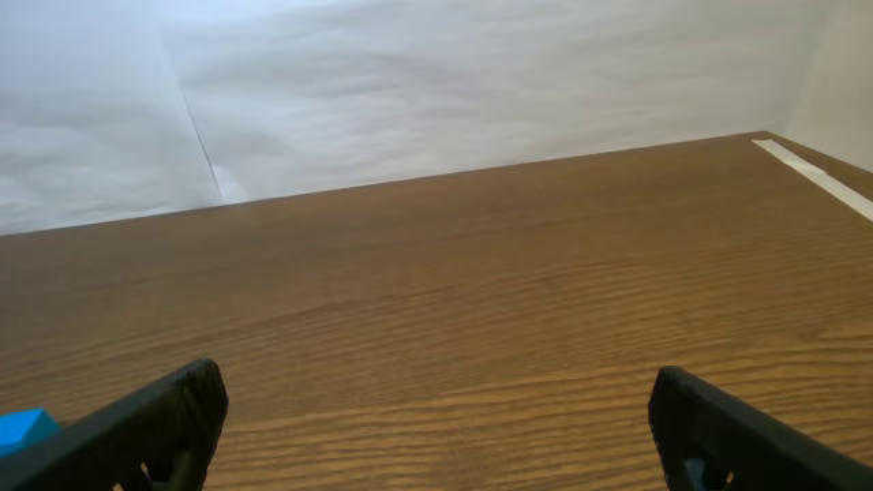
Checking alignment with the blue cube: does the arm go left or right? left
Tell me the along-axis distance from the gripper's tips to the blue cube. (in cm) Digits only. 12.2
